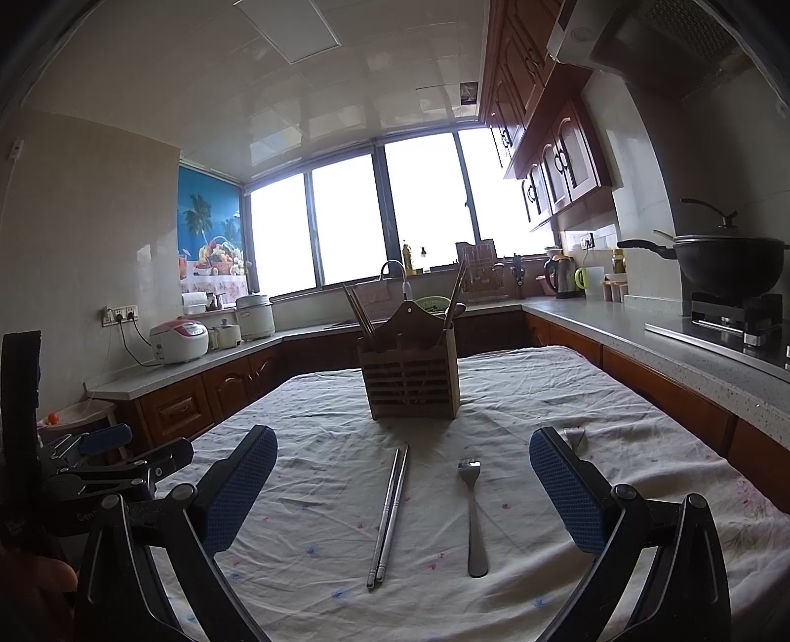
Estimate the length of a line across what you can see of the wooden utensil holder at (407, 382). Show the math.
Actual span ≈ 15.1 cm
Edge pixels: (365, 383), (457, 372)
Span in the image = sqrt((457 - 365)^2 + (383 - 372)^2) = 93 px
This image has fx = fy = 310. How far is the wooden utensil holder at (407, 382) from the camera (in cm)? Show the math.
Depth = focal length * actual span / span in the image = 310 * 15.1 / 93 = 50.3 cm
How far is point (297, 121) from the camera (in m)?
1.657
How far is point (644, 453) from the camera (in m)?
0.237
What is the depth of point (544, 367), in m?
0.605
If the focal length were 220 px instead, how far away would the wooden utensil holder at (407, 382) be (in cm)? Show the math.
Depth = focal length * actual span / span in the image = 220 * 15.1 / 93 = 35.7 cm
